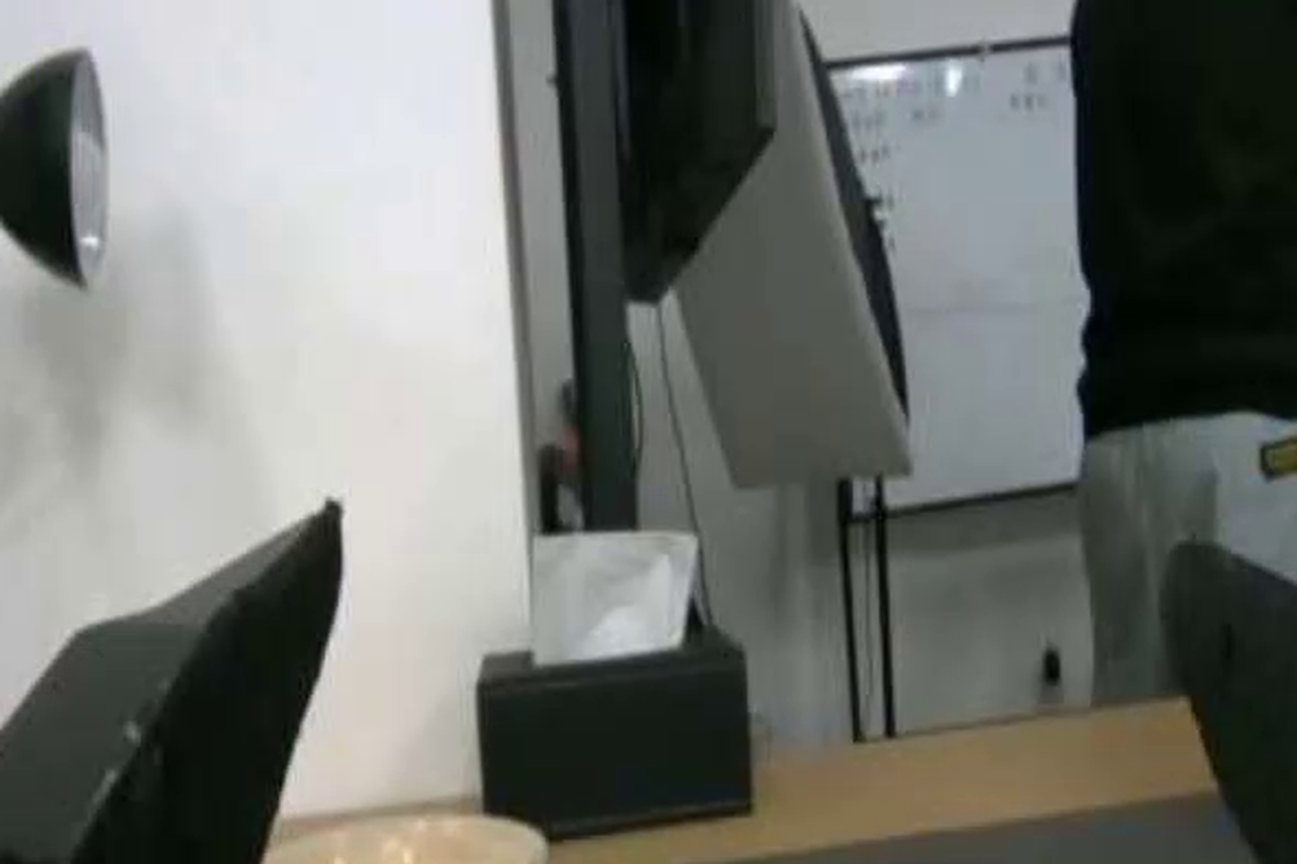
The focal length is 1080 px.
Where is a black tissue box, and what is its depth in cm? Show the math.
Position in the image: (621, 744)
Endpoints: (481, 752), (748, 725)
Span in the image = sqrt((748 - 481)**2 + (752 - 725)**2) = 268 px
Physical span ~ 19.5 cm
Depth = focal length * physical span / span in the image = 1080 * 19.5 / 268 = 78.6 cm
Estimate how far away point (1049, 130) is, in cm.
299.0
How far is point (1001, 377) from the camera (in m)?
3.05
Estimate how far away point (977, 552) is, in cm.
324.6
